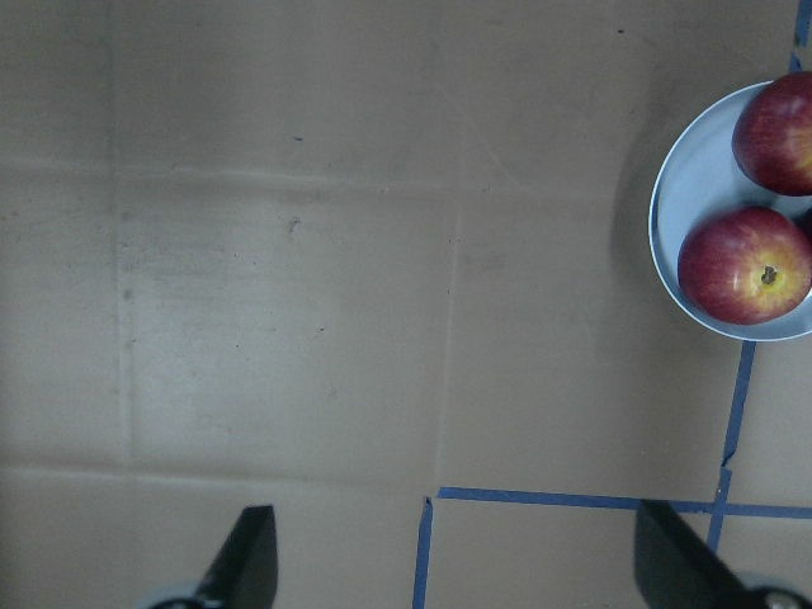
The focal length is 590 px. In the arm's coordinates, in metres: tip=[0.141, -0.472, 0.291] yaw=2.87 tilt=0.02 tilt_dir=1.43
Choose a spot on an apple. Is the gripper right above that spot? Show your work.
Apple: pixel (745, 260)
Where the gripper would land: (426, 335)
Gap right in the picture ≈ 0.203 m
Gap up in the picture ≈ 0.055 m
Picture right, in the arm's axes = (cos(yaw), sin(yaw)) = (cos(2.87), sin(2.87)) = (-0.963, 0.268)
Picture up, in the arm's axes = (-sin(yaw), cos(yaw)) = (-0.268, -0.963)
Move = gap right × picture right + gap up × picture up = 0.203 × (-0.963, 0.268) + 0.055 × (-0.268, -0.963) = (-0.210, 0.001) m
New position = tip + move = (0.141, -0.472) + (-0.210, 0.001) = (-0.069, -0.471) m
Length of the move = √((-0.210)² + 0.001²) = 0.210 m
Lined up (within 0.02 m)? 0.210 ≥ 0.02, so no
